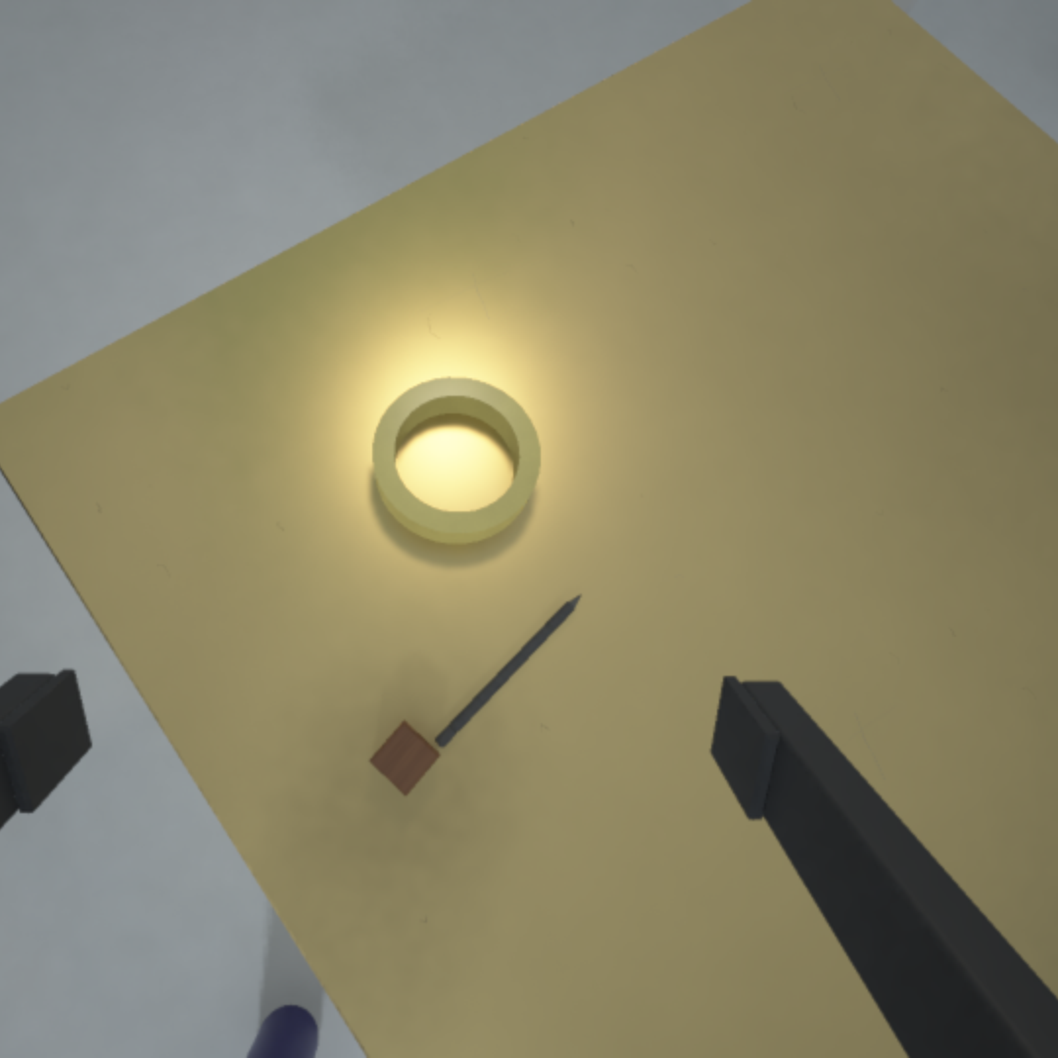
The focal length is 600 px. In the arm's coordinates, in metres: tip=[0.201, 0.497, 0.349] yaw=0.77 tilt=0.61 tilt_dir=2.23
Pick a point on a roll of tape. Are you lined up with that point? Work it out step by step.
Roll of tape: pixel (467, 404)
Going straight down, the gripper lands at: (411, 703)
Gap right in the picture ≈ 0.030 m
Gap up in the picture ≈ 0.184 m
Picture right, in the arm's axes = (cos(yaw), sin(yaw)) = (cos(0.77), sin(0.77)) = (0.718, 0.696)
Picture up, in the arm's axes = (-sin(yaw), cos(yaw)) = (-0.696, 0.718)
Move = gap right · picture right + gap up · picture up = 0.030 · (0.718, 0.696) + 0.184 · (-0.696, 0.718) = (-0.107, 0.153) m
Goal = tip + move = (0.201, 0.497) + (-0.107, 0.153) = (0.094, 0.650) m
Length of the move = √((-0.107)² + 0.153²) = 0.187 m
Lined up (within 0.02 m)? 0.187 ≥ 0.02, so no
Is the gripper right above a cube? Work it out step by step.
Cube: pixel (404, 757)
Going straight down, the gripper lands at: (411, 703)
Gap right in the picture ≈ -0.002 m
Gap up in the picture ≈ -0.026 m
Picture right, in the arm's axes = (cos(yaw), sin(yaw)) = (cos(0.77), sin(0.77)) = (0.718, 0.696)
Picture up, in the arm's axes = (-sin(yaw), cos(yaw)) = (-0.696, 0.718)
Move = gap right · picture right + gap up · picture up = -0.002 · (0.718, 0.696) + (-0.026) · (-0.696, 0.718) = (0.017, -0.020) m
Goal = tip + move = (0.201, 0.497) + (0.017, -0.020) = (0.218, 0.477) m
Length of the move = √(0.017² + (-0.020)²) = 0.026 m
Lined up (within 0.02 m)? 0.026 ≥ 0.02, so no
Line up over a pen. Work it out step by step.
Pen: pixel (506, 673)
Going straight down, the gripper lands at: (411, 703)
Gap right in the picture ≈ 0.054 m
Gap up in the picture ≈ 0.017 m
Picture right, in the arm's axes = (cos(yaw), sin(yaw)) = (cos(0.77), sin(0.77)) = (0.718, 0.696)
Picture up, in the arm's axes = (-sin(yaw), cos(yaw)) = (-0.696, 0.718)
Move = gap right · picture right + gap up · picture up = 0.054 · (0.718, 0.696) + 0.017 · (-0.696, 0.718) = (0.027, 0.050) m
Goal = tip + move = (0.201, 0.497) + (0.027, 0.050) = (0.228, 0.547) m
Length of the move = √(0.027² + 0.050²) = 0.057 m
Lined up already (within 0.02 m)? 0.057 ≥ 0.02, so no
